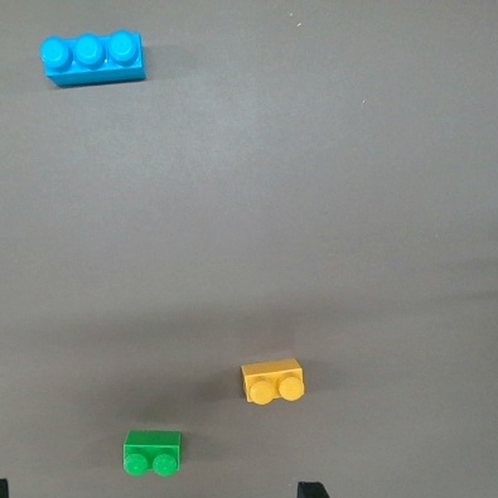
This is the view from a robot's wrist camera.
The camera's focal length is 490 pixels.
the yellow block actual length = 63 millimeters
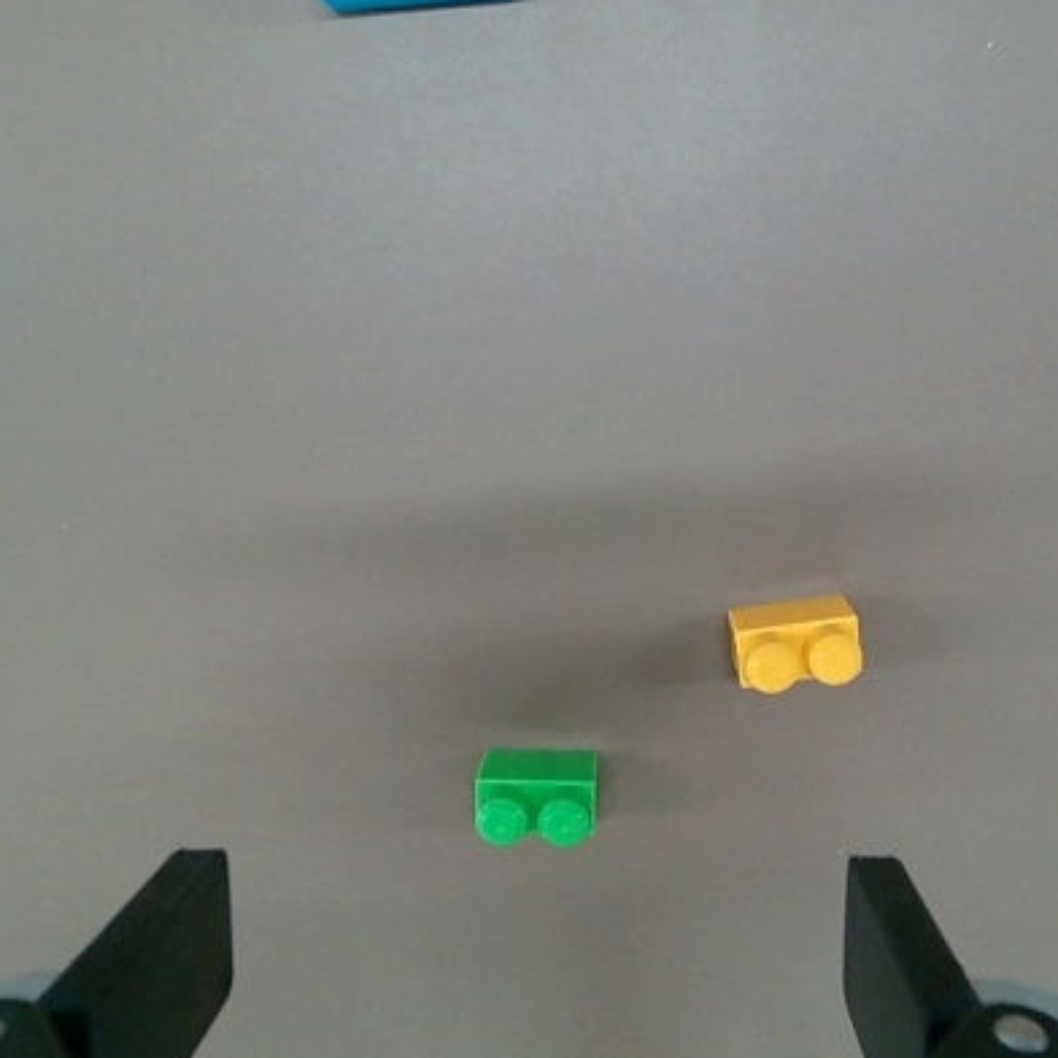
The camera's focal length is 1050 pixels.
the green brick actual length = 65 millimeters
